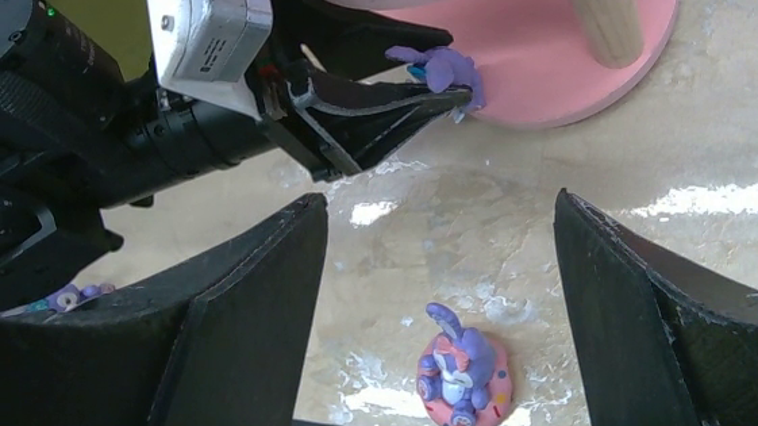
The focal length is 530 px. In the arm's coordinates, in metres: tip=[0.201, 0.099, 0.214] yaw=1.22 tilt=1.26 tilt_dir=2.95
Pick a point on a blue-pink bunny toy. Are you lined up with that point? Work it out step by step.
Blue-pink bunny toy: at (462, 377)
Where the gripper would land if it went straight down: (592, 273)
Gap right in the picture ≈ -0.066 m
Gap up in the picture ≈ -0.057 m
Picture right, in the arm's axes = (cos(yaw), sin(yaw)) = (cos(1.22), sin(1.22)) = (0.344, 0.939)
Picture up, in the arm's axes = (-sin(yaw), cos(yaw)) = (-0.939, 0.344)
Move = gap right × picture right + gap up × picture up = -0.066 × (0.344, 0.939) + (-0.057) × (-0.939, 0.344) = (0.031, -0.082) m
New position = tip + move = (0.201, 0.099) + (0.031, -0.082) = (0.232, 0.017) m
Length of the move = √(0.031² + (-0.082)²) = 0.088 m
Lined up (within 0.02 m)? 0.088 ≥ 0.02, so no
